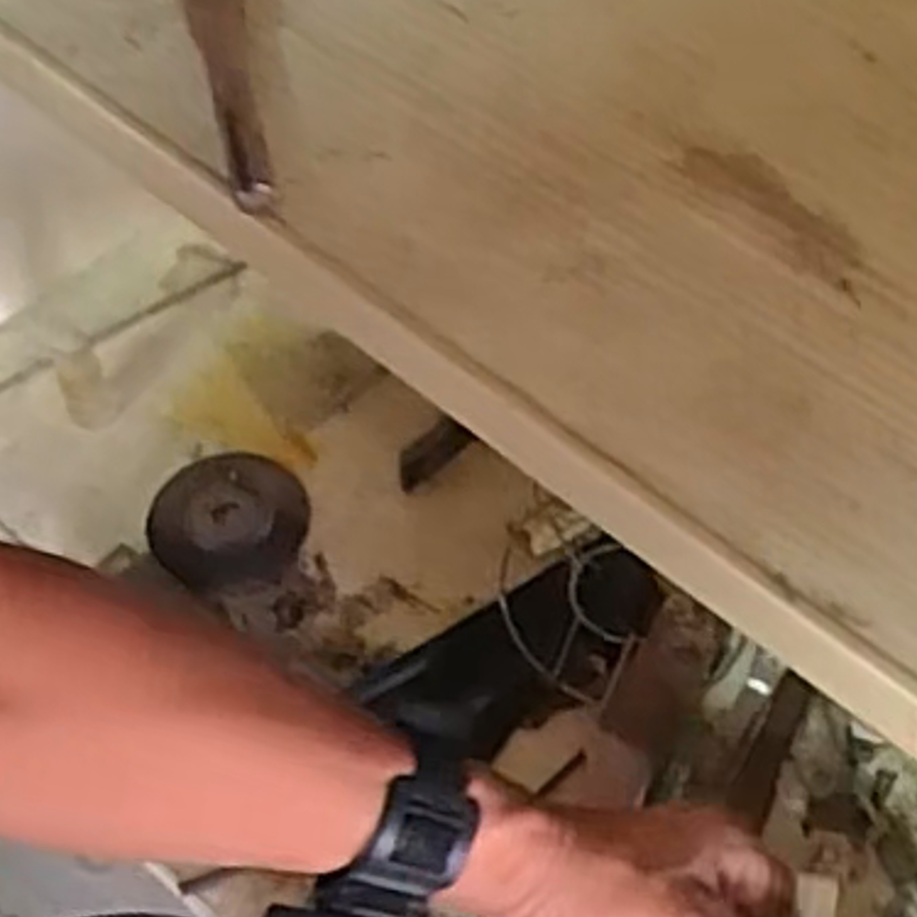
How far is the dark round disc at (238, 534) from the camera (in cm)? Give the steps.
Edge pixels: (145, 521), (311, 521)
Physical size ≈ 9.5 cm
Apparent size = 311 − 145 = 166 px
Focal length ≈ 1380 px
Depth = focal length × physical size / apparent size = 1380 × 9.5 / 166 = 79.0 cm
